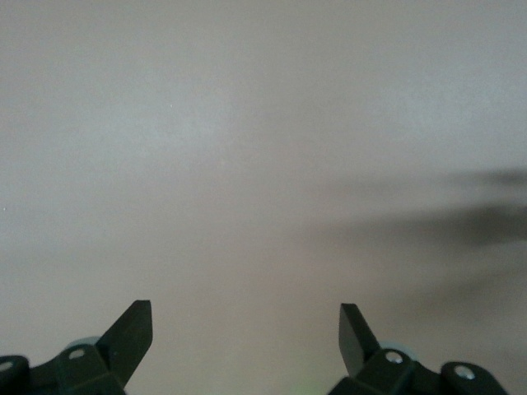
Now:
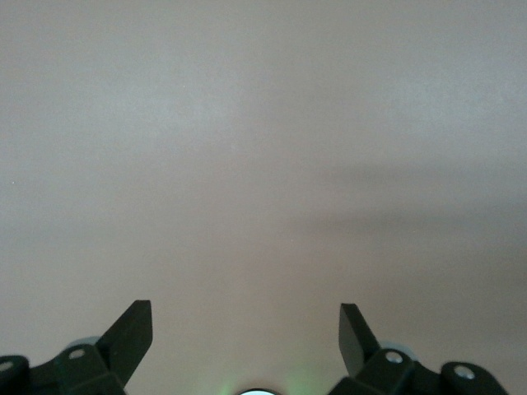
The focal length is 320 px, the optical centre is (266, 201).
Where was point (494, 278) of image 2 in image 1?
[497, 283]
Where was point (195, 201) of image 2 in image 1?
[187, 219]
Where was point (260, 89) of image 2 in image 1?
[247, 104]
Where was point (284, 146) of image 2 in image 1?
[274, 159]
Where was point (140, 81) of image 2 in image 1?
[127, 102]
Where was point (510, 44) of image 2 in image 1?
[491, 48]
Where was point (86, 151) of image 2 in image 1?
[75, 175]
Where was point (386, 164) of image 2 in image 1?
[378, 172]
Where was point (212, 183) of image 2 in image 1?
[204, 200]
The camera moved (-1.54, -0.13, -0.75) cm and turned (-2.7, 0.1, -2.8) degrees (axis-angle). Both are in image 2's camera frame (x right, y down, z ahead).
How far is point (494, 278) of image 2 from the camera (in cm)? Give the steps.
Match in image 1: (497, 283)
Lens distortion: small
Without the rotation = (497, 283) rotated by (2.7, -0.1, 2.8) degrees = (490, 278)
Shift in x = 490 − 494 = -4 px, too small to triangulate
Depth by eye ≈ 62.3 cm
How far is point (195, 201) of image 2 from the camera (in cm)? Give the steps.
Match in image 1: (187, 219)
Lens distortion: small
Without the rotation = (187, 219) rotated by (2.7, -0.1, 2.8) degrees = (186, 200)
Shift in x = 186 − 195 = -9 px, too small to triangulate
Depth by eye ≈ 61.0 cm
